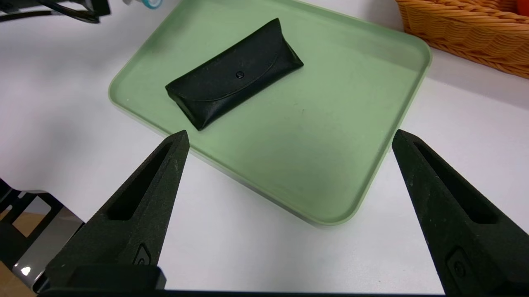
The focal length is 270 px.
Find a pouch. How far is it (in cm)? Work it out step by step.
Location: (236, 78)
Edges: (180, 109), (287, 43)
Span in the image = √((287 - 180)² + (109 - 43)²) = 126 px
Actual span ≈ 16.3 cm
Distance from the camera = focal length · actual span / span in the image = 270 · 16.3 / 126 = 34.9 cm
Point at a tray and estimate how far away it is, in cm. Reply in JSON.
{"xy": [331, 144], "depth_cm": 31.6}
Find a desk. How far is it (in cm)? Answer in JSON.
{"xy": [62, 103], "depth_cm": 41.3}
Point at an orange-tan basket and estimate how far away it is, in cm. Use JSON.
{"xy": [466, 32], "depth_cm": 28.8}
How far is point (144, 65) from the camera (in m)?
0.41
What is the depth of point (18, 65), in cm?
46.2
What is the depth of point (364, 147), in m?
0.31
